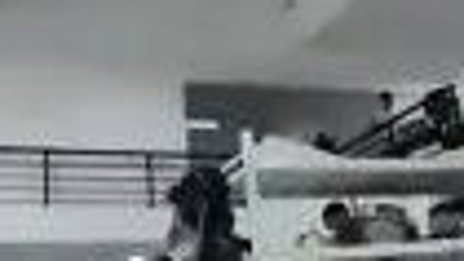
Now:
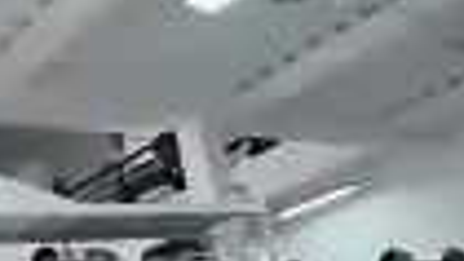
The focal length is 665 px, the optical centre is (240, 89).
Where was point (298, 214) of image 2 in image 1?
out of view
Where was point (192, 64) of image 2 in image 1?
out of view
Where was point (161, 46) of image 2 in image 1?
out of view
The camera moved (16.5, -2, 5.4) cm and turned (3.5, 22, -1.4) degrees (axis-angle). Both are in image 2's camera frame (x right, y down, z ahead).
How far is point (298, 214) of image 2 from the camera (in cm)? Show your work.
Match in image 1: out of view, so can't triangulate
Depth ≈ 546.7 cm
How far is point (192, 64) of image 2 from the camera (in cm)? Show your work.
Match in image 1: out of view, so can't triangulate
Depth ≈ 457.5 cm
